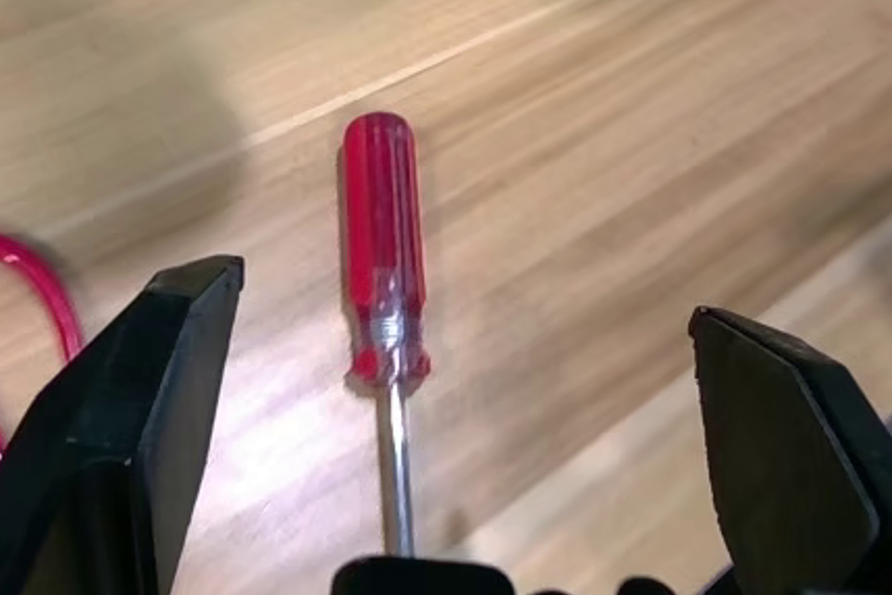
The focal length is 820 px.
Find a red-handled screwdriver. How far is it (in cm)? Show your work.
Position in the image: (387, 286)
Opposite edges: (354, 336), (420, 332)
Size in the image = √((420 - 354)² + (336 - 332)²) = 66 px
True size ≈ 2.0 cm
Distance from the camera = focal length · true size / size in the image = 820 · 2.0 / 66 = 24.8 cm
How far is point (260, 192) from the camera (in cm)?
25.8
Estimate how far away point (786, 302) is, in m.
0.273
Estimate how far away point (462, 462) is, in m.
0.235
